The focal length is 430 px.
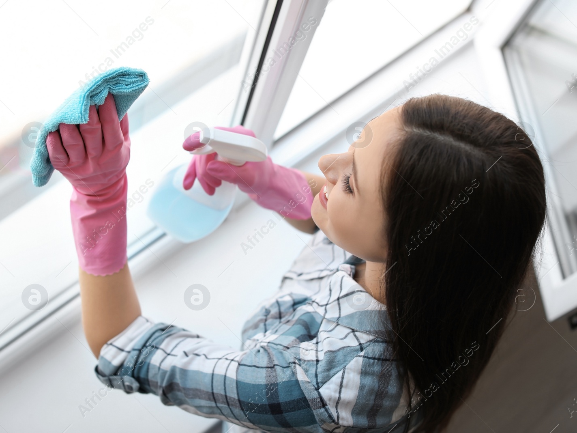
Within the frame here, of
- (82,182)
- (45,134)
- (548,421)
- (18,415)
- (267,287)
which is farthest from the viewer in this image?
(548,421)

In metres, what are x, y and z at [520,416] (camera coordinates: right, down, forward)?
(0.60, 0.52, 1.13)

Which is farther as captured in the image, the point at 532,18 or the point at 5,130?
the point at 532,18

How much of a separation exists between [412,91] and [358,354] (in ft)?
2.59

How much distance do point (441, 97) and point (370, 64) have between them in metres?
0.58

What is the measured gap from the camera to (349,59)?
1008 mm

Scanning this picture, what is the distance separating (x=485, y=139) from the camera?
1.64ft

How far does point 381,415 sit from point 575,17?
0.96 m

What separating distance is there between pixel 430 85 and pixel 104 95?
3.07 feet

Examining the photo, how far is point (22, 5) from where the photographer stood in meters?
0.41

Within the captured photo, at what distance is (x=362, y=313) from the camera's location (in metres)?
0.61

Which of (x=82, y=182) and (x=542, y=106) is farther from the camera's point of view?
(x=542, y=106)

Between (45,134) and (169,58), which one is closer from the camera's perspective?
(45,134)

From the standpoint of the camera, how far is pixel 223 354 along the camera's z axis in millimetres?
637

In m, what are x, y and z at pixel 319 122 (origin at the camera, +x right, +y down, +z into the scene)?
(0.08, -0.24, 1.08)

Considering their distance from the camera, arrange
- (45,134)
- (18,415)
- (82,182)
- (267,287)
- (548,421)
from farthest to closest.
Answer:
(548,421), (267,287), (18,415), (82,182), (45,134)

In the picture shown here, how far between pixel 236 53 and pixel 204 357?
496 millimetres

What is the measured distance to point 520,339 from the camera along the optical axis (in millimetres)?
1135

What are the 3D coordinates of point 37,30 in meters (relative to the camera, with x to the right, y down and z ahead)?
(-0.26, -0.19, 0.44)

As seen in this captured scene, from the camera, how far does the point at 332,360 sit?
1.88ft

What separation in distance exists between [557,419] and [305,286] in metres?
0.86

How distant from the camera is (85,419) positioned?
0.78m

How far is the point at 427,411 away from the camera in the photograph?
26.8 inches
